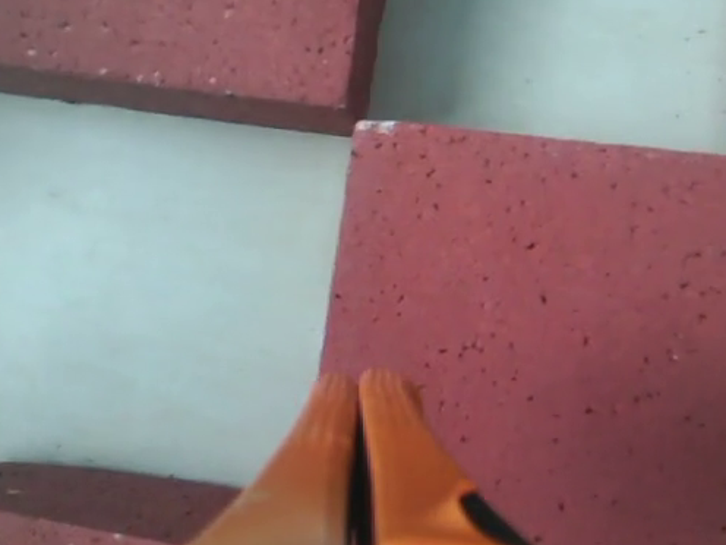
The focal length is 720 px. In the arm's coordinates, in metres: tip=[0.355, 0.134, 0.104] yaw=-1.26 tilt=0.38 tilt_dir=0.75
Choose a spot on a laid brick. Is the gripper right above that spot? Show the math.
Laid brick: pixel (609, 317)
Going straight down, the gripper lands at: (402, 350)
Offset right in the image ≈ 0.053 m
Offset up in the image ≈ 0.010 m
Image right, in the arm's axes = (cos(yaw), sin(yaw)) = (cos(-1.26), sin(-1.26)) = (0.306, -0.952)
Image up, in the arm's axes = (-sin(yaw), cos(yaw)) = (0.952, 0.306)
Move = offset right × image right + offset up × image up = 0.053 × (0.306, -0.952) + 0.010 × (0.952, 0.306) = (0.026, -0.047) m
Target = tip + move = (0.355, 0.134) + (0.026, -0.047) = (0.381, 0.087) m
Distance to move = √(0.026² + (-0.047)²) = 0.054 m
Lined up (within 0.02 m)? 0.054 ≥ 0.02, so no
